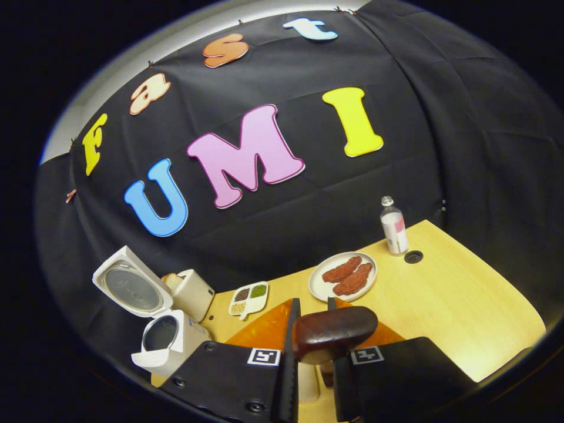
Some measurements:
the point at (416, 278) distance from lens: 33.6 cm.
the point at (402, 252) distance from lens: 43.1 cm.
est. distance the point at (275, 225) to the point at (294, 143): 33.6 cm.
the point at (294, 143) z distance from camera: 59.4 cm.
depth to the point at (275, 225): 68.6 cm.
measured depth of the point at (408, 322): 24.4 cm.
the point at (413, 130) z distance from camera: 55.0 cm.
